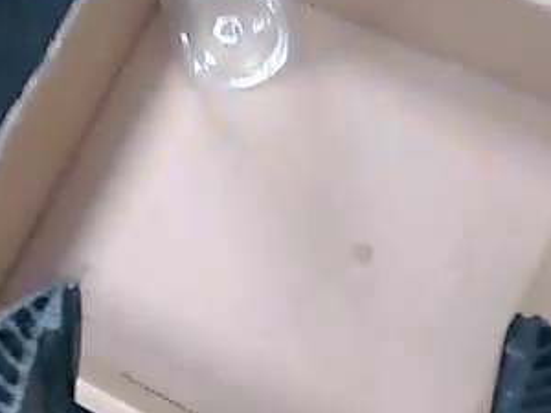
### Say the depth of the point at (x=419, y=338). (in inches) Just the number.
10.3

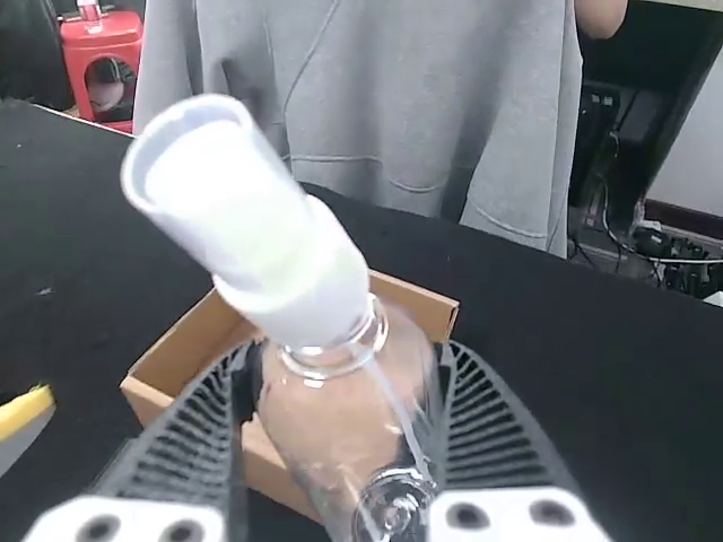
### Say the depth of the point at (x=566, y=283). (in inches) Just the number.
16.1

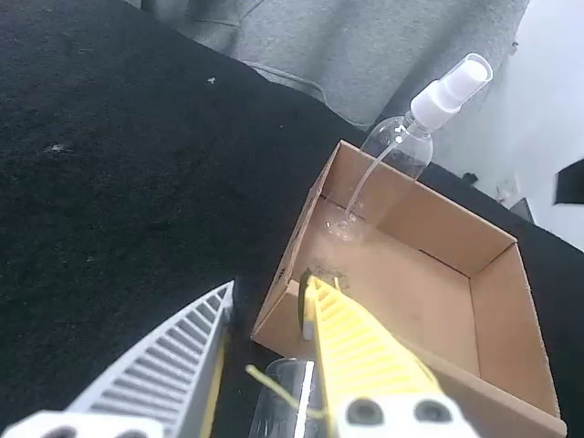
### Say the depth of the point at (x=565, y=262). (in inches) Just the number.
16.5

